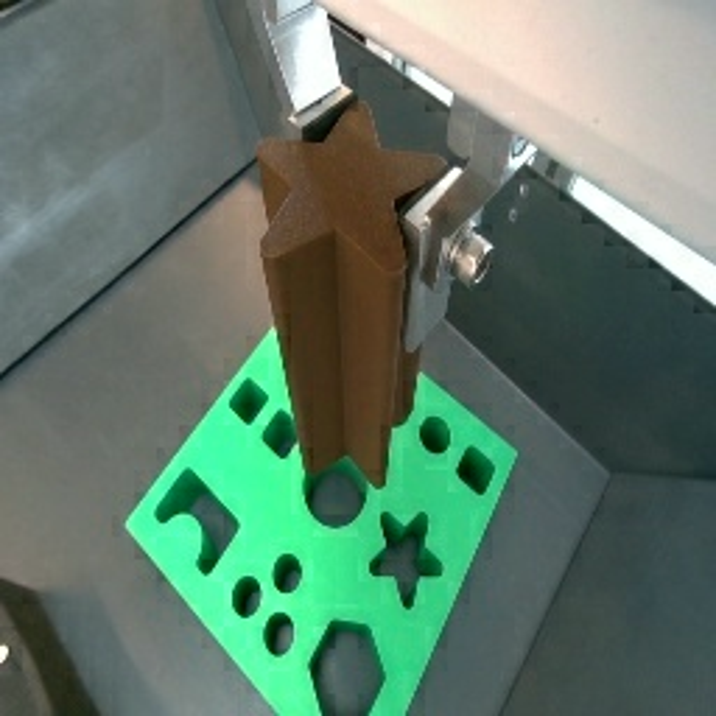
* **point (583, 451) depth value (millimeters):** 424
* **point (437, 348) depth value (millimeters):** 467
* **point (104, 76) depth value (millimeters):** 476
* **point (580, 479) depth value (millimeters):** 413
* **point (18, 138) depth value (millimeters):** 438
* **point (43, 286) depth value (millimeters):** 451
